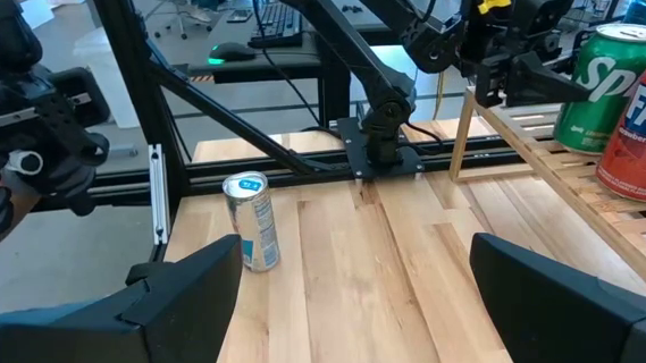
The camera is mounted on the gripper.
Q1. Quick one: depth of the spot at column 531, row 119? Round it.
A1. Roughly 46 cm.

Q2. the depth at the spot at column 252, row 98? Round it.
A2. About 278 cm.

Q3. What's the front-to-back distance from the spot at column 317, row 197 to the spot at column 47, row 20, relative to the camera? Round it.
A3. 384 cm farther.

